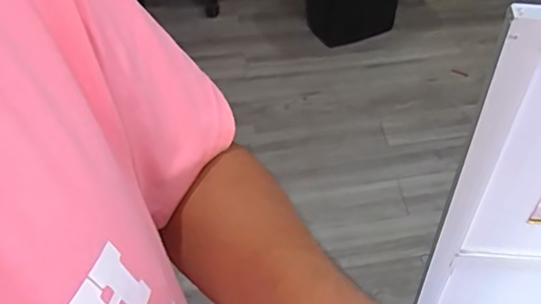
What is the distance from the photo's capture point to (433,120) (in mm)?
1856

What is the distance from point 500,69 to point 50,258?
53.7cm

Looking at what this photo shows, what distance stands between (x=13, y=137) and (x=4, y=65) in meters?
0.027

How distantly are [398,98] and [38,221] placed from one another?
1.855m

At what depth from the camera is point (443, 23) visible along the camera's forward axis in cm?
216.8

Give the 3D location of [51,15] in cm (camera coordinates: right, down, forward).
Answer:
(-8.7, -5.4, 23.4)

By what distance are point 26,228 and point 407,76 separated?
1968mm

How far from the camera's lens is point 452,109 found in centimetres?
185.1

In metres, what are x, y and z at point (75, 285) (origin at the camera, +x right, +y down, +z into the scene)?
(-0.071, 0.050, 0.198)

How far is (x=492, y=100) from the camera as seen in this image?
0.616 m

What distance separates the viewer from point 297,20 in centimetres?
224.8

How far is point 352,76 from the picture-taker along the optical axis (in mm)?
2041

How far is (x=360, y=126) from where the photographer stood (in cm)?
188.7

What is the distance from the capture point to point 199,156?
0.344 meters

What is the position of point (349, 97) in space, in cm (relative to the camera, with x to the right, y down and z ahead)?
(31.3, -20.6, 195.9)

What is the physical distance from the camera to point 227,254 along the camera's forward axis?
11.83 inches

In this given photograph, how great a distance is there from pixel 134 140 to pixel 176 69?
6.9 cm

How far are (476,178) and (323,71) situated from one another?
1419 mm
